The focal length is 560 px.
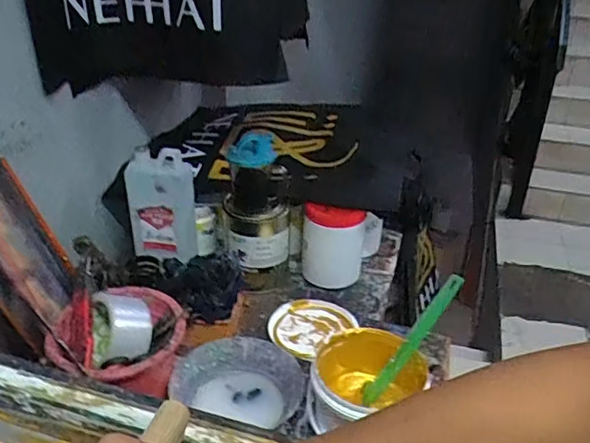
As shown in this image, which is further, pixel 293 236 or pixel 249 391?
pixel 293 236

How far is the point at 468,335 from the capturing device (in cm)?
275.3

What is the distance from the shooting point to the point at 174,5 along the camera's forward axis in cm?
84.9

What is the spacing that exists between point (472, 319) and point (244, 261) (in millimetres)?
2035

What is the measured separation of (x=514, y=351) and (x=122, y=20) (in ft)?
5.667

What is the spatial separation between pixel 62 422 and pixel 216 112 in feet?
2.596

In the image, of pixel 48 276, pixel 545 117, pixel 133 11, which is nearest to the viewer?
pixel 48 276

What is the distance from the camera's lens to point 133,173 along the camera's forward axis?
877 millimetres

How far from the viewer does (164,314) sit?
70.0cm

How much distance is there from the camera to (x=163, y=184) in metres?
0.889

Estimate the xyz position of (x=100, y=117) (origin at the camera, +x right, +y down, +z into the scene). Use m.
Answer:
(-0.331, -0.178, 0.950)

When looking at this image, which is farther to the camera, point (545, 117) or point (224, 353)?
point (545, 117)

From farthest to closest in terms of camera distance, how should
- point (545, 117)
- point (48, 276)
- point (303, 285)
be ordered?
1. point (545, 117)
2. point (303, 285)
3. point (48, 276)

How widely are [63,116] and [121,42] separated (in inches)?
5.95

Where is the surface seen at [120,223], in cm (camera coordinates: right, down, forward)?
(-32.6, 0.4, 104.5)

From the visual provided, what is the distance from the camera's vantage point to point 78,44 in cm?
86.2

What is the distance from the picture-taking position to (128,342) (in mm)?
653

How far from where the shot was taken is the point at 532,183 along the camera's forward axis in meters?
2.662

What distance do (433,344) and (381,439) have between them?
21.25 inches

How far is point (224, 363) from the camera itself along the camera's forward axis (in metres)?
0.728

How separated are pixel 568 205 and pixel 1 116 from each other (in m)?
2.464

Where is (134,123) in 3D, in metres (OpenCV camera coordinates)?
(-0.297, -0.181, 1.037)

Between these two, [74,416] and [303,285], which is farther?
[303,285]
